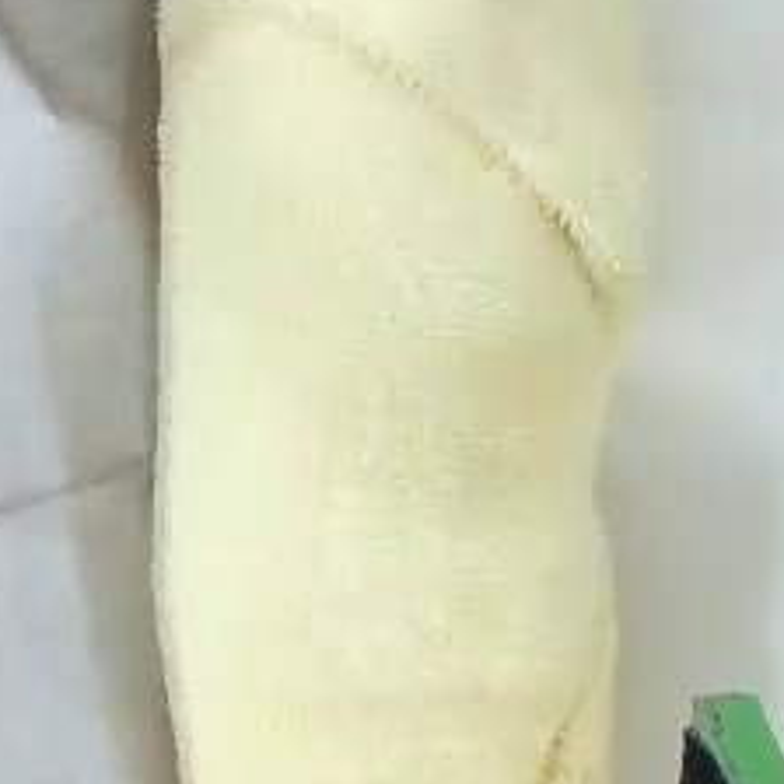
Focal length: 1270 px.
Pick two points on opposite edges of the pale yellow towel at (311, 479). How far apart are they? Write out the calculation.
Physical size ~ 7.2 cm
Opposite edges: (156, 478), (597, 483)
Size in the image = sqrt((597 - 156)**2 + (483 - 478)**2) = 441 px
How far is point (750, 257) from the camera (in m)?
0.222
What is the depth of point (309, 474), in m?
0.191
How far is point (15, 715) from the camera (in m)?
0.225
